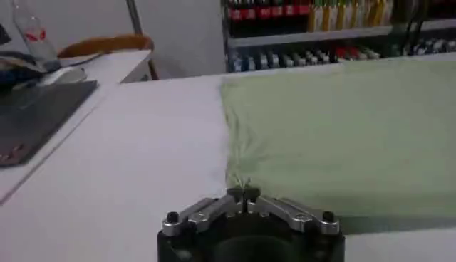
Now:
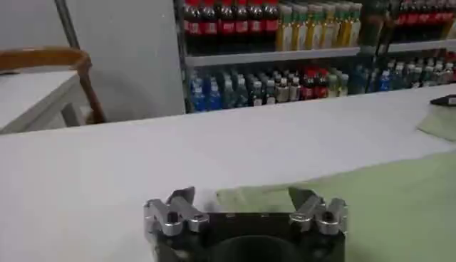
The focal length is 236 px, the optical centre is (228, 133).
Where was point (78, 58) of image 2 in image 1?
[143, 43]
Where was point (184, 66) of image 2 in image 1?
[227, 48]
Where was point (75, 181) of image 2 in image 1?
[168, 101]
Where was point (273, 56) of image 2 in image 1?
[306, 37]
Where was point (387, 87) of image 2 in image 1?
hidden
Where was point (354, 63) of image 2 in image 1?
[389, 44]
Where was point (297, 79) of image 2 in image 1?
[327, 58]
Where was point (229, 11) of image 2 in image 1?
out of view
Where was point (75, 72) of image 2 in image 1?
[150, 50]
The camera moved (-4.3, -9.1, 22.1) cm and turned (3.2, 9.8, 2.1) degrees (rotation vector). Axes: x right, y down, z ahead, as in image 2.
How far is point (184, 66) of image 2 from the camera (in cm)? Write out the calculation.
Same point in image 1: (227, 48)
Lens distortion: small
Without the rotation = (227, 48) rotated by (-3.2, -9.8, -2.1) degrees = (184, 62)
Shift in y = 62 − 66 = -4 px, too small to triangulate
Depth by eye ≈ 97.7 cm
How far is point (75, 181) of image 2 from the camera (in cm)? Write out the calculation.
Same point in image 1: (168, 101)
Lens distortion: small
Without the rotation = (168, 101) rotated by (-3.2, -9.8, -2.1) degrees = (122, 116)
Shift in y = 116 − 181 = -65 px
Pixels from centre = 116 − 133 = -17 px
Depth = (focal length × move down − pixels from centre × move ahead) ÷ shift = (236 × (-9.1) − (-17) × 22.1) ÷ (-65) = (-2147.6 − (-375.7)) ÷ (-65) = -1771.9 ÷ (-65) = 27.3 cm
